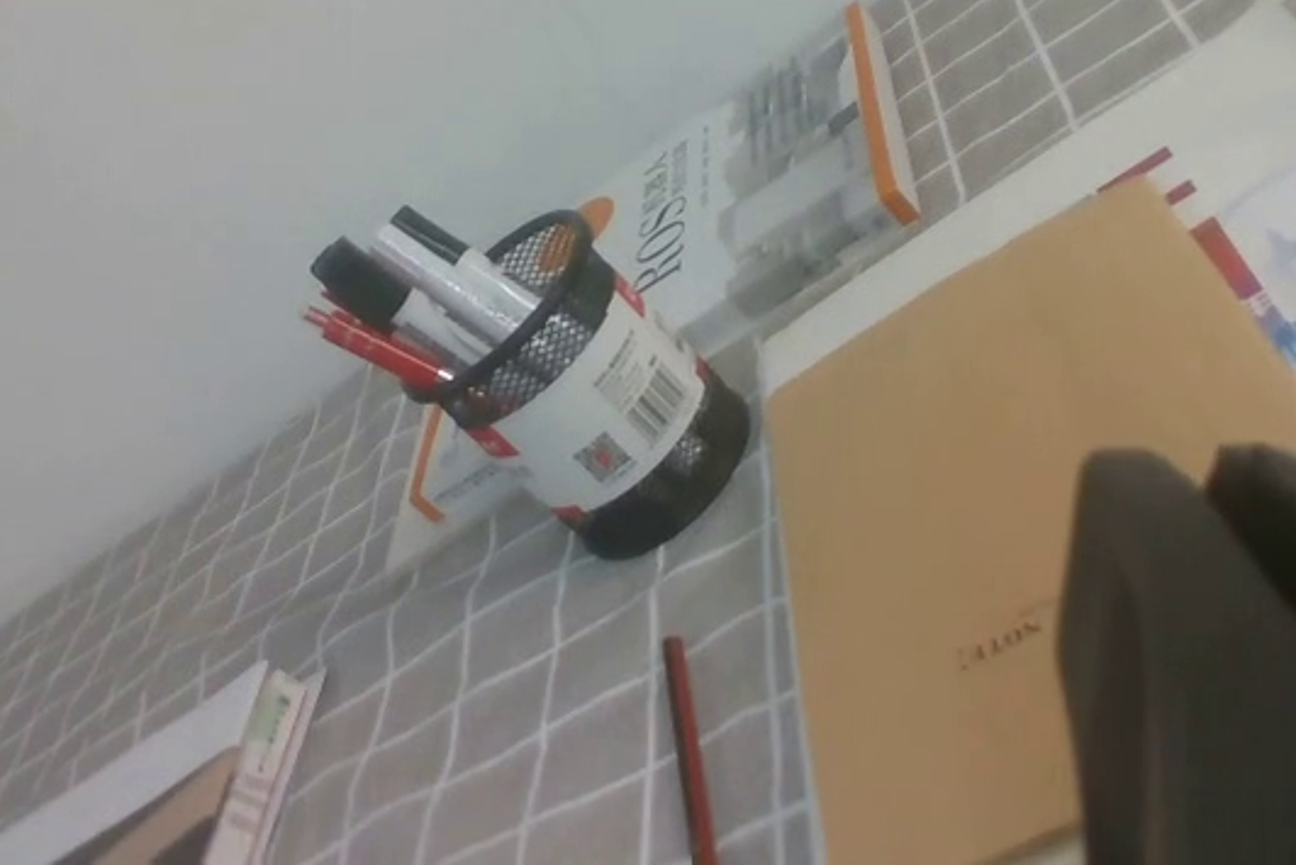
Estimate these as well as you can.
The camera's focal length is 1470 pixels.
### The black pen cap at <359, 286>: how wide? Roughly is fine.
21 mm.

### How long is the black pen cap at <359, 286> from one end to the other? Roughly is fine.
33 mm.

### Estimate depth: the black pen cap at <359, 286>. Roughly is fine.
515 mm.

